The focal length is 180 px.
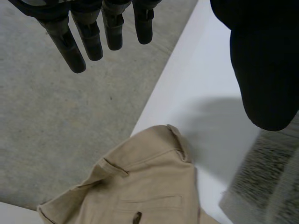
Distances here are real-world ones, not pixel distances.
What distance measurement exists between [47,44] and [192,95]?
1.316 feet

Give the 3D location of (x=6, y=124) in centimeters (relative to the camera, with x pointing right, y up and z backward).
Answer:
(-36.2, -2.7, -45.7)

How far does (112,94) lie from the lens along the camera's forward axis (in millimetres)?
525

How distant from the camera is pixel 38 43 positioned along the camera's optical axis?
1.515ft

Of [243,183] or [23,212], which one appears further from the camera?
[23,212]

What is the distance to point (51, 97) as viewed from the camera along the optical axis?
1.577 feet

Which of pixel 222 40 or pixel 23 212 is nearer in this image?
pixel 222 40

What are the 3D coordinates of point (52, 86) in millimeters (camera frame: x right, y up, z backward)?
(-255, 72, -480)

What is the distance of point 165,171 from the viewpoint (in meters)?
0.220

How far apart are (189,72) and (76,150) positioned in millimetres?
369

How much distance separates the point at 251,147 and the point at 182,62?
1.007 feet

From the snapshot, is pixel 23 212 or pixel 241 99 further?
pixel 23 212

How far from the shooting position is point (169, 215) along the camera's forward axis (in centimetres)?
17.0

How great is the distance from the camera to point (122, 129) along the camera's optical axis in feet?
1.783

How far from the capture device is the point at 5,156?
0.463 m

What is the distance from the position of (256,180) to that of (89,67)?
0.473 meters

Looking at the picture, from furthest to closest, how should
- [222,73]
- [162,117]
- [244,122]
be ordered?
[162,117] > [222,73] > [244,122]

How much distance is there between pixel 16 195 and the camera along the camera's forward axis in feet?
1.569

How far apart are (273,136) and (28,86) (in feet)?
1.723

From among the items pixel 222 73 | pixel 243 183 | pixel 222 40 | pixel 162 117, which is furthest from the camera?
pixel 162 117

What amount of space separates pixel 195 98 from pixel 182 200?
0.161 m

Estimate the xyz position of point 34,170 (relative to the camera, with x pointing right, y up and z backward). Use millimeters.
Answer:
(-307, -152, -485)

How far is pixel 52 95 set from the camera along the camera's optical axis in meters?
0.482
